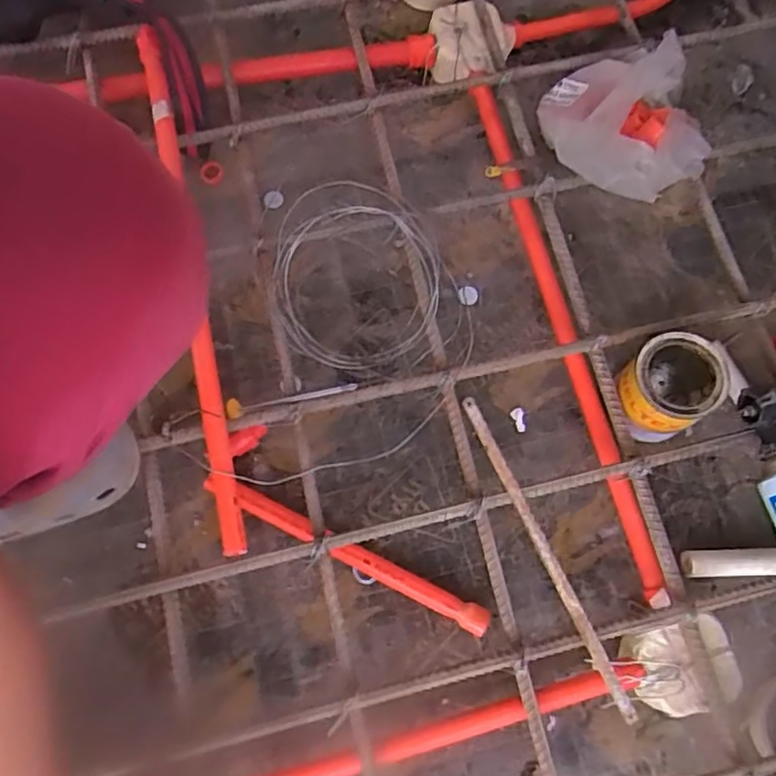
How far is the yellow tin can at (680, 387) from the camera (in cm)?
63.9
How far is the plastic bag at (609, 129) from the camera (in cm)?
68.8
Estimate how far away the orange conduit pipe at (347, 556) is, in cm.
62.7
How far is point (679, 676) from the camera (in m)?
0.561
